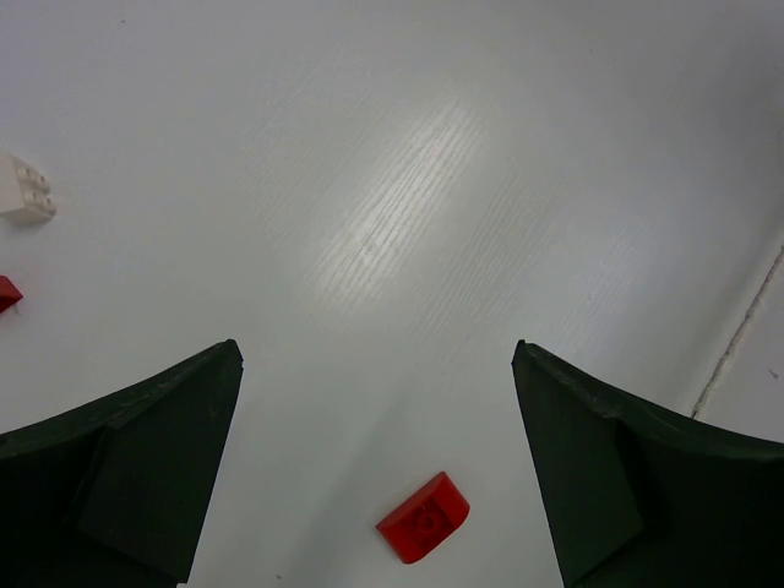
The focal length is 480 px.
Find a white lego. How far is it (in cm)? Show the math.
Location: (26, 205)
Edge pixels: (28, 164), (28, 223)
Apparent size = 223 − 164 = 59 px
Physical size ≈ 3.9 cm
Distance from the camera = focal length × physical size / apparent size = 480 × 3.9 / 59 = 31.7 cm
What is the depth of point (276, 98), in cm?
35.9
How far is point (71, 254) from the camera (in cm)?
33.0
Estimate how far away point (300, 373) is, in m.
0.34
